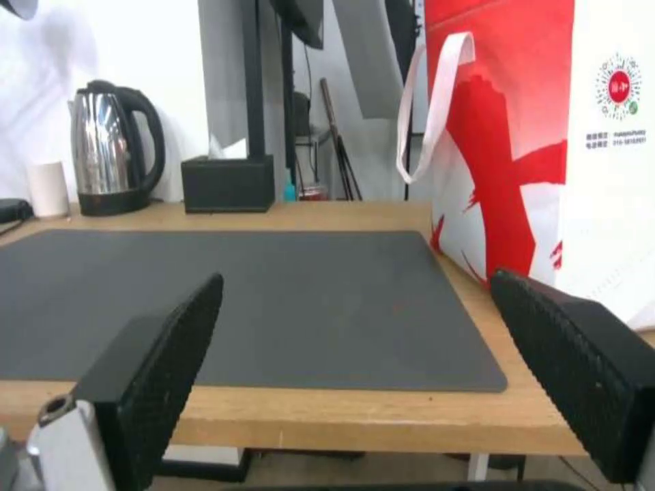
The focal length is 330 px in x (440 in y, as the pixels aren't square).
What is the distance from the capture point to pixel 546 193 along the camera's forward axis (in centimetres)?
31.8

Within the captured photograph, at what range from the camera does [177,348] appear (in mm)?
88

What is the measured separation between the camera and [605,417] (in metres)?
0.072

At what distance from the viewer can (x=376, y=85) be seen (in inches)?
71.40

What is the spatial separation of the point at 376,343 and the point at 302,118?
5.793 ft

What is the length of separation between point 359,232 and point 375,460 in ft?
2.836

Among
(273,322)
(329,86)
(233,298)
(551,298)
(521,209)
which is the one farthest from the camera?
(329,86)

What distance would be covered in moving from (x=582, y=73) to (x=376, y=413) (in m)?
0.286

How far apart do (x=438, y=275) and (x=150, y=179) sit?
2.385ft

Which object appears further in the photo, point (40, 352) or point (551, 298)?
point (40, 352)

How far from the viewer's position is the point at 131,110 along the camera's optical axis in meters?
0.803

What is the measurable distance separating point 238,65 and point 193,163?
1.254 feet

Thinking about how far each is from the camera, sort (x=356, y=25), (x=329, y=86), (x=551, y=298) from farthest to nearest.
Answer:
(x=329, y=86) > (x=356, y=25) > (x=551, y=298)

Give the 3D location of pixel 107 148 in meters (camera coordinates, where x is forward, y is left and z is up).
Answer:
(0.767, 0.515, 0.173)

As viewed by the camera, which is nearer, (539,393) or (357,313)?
(539,393)

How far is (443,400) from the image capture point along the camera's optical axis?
277mm

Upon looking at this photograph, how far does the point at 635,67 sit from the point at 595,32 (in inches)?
1.78

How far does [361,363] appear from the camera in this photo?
0.318m

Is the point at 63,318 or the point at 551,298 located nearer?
the point at 551,298

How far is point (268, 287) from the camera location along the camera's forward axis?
0.459 metres

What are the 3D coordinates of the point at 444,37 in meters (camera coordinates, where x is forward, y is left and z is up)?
(0.360, -0.125, 0.172)

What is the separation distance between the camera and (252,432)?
26.4cm

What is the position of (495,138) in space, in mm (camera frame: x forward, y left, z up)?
(340, -170, 84)
